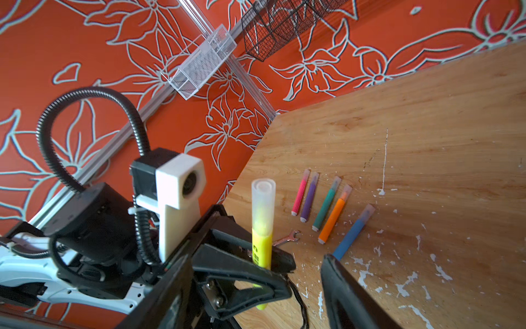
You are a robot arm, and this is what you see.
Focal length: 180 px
To push the yellow pen at pixel column 263, row 186 closer to the blue pen at pixel column 369, row 209, which way in the camera image should the gripper shove it, left or right?
Right

In a camera coordinate system whose z axis points into the scene, would the pink pen at pixel column 307, row 172 sit at a lower z than the blue pen at pixel column 369, row 209?
No

A list sorted from nearest to farthest from the camera puts the blue pen at pixel column 369, row 209 before the yellow pen at pixel column 263, row 186. Is that order correct or wrong?
Wrong

Would 'it's to the left of the yellow pen at pixel column 263, row 186' be a correct hint for locating the blue pen at pixel column 369, row 209 in this photo?
No

